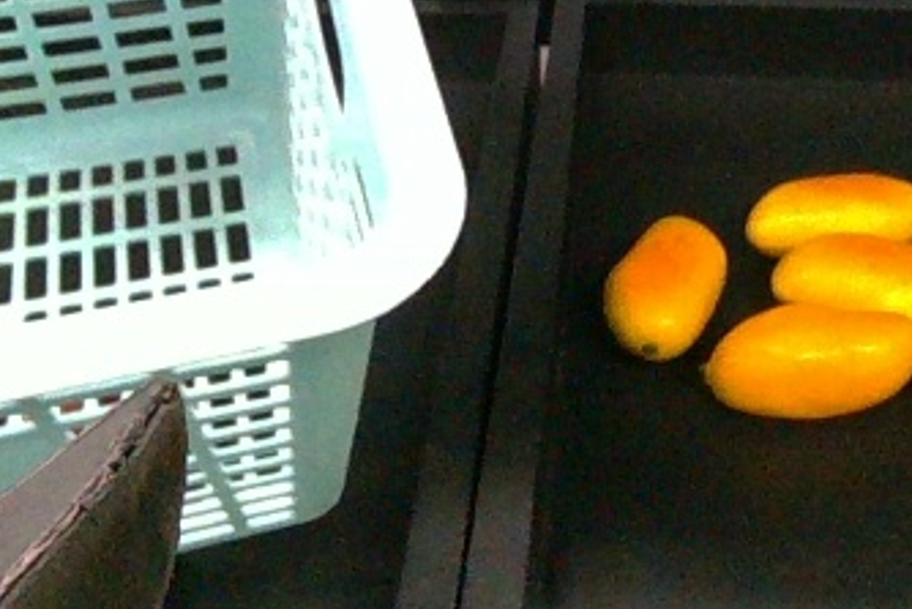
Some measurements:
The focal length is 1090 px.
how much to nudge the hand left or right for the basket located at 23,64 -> left 0.226 m
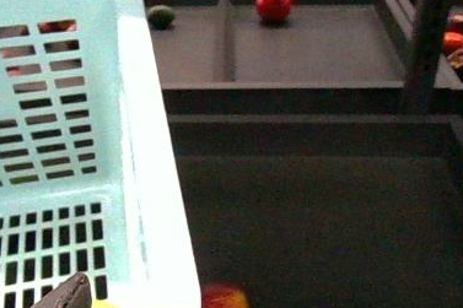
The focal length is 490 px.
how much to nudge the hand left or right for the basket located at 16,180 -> left 0.216 m
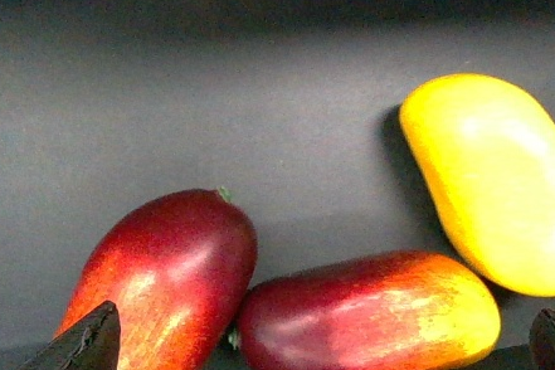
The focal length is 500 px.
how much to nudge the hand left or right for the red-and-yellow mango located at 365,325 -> right 0.025 m
